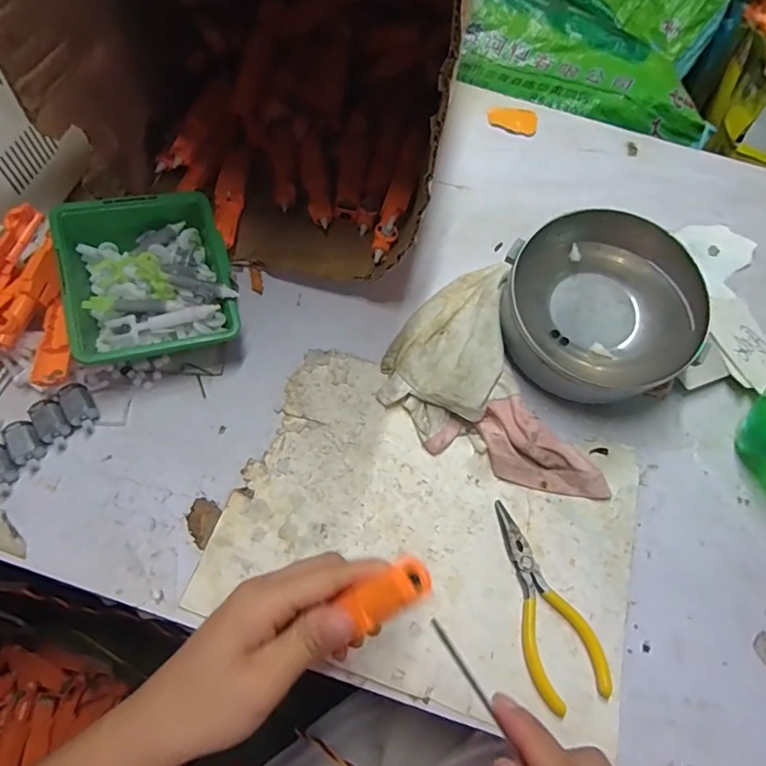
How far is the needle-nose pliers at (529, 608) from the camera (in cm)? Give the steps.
Edges: (495, 501), (607, 699)
Real span across the view ≈ 15.0 cm
Span in pixels = sqrt((607 - 495)^2 + (699 - 501)^2) = 227 px
Focal length ≈ 530 px
Depth = focal length * real span / span in pixels = 530 * 15.0 / 227 = 35.0 cm
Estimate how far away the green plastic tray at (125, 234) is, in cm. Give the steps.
Edges: (62, 288), (229, 260)
Real span across the view ≈ 12.5 cm
Span in pixels = sqrt((229 - 62)^2 + (288 - 260)^2) = 169 px
Depth = focal length * real span / span in pixels = 530 * 12.5 / 169 = 39.2 cm
